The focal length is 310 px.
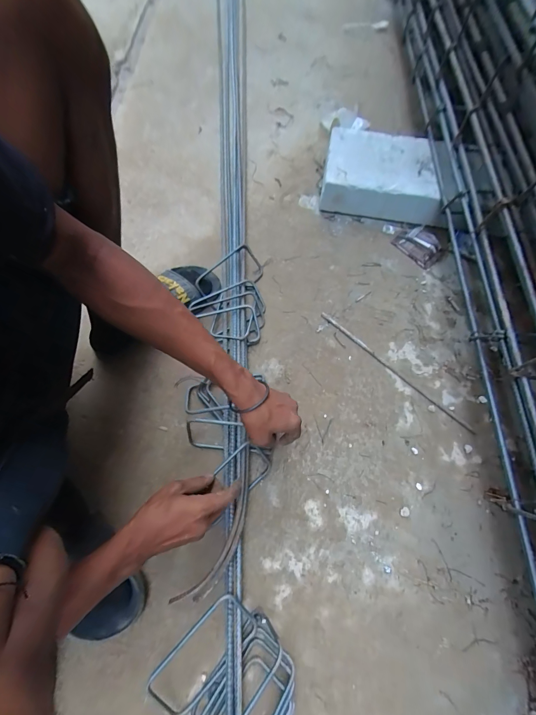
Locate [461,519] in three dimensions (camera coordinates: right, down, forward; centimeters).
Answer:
(31.1, 26.1, 49.4)

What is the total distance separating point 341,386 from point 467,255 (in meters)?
0.430

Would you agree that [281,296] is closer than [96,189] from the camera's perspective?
No

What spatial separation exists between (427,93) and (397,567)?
1.114 metres

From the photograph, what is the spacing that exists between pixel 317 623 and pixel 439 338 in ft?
1.732

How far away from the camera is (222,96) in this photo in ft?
2.848

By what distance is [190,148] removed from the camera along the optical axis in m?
0.803

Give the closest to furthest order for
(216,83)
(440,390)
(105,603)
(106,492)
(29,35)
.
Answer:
(29,35)
(105,603)
(106,492)
(440,390)
(216,83)

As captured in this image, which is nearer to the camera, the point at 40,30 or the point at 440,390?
the point at 40,30

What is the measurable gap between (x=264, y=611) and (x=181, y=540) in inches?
7.32

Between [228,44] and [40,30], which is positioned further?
[228,44]

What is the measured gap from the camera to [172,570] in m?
0.462

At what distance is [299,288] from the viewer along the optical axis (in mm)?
649

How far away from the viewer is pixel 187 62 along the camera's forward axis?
91.9cm

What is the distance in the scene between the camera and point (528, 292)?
0.420 metres

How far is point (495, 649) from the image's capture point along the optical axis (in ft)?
1.413

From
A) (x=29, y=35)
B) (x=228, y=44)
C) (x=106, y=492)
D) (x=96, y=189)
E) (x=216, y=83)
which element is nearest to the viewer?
(x=29, y=35)

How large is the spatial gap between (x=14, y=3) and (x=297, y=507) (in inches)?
24.12

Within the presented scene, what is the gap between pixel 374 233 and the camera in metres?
0.691

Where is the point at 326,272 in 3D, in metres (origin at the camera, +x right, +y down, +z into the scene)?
(0.127, -0.186, 0.668)

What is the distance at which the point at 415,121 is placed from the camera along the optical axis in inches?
32.17

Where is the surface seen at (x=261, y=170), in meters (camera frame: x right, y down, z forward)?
(-0.016, -0.459, 0.753)

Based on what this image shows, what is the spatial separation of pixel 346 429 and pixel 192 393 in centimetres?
28.7
